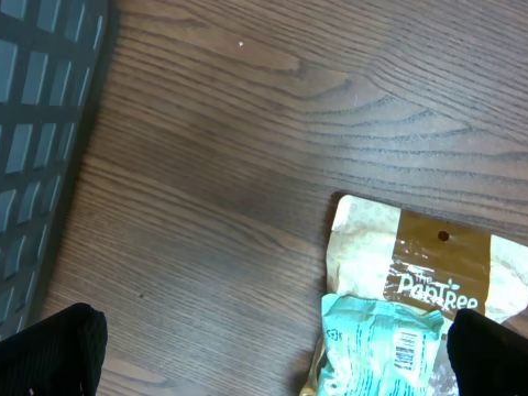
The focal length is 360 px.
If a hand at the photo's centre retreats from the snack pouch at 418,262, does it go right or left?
left
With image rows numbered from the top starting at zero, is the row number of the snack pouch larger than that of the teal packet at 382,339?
no
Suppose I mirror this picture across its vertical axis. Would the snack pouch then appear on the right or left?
left
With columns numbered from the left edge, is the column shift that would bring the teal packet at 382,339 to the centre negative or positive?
negative
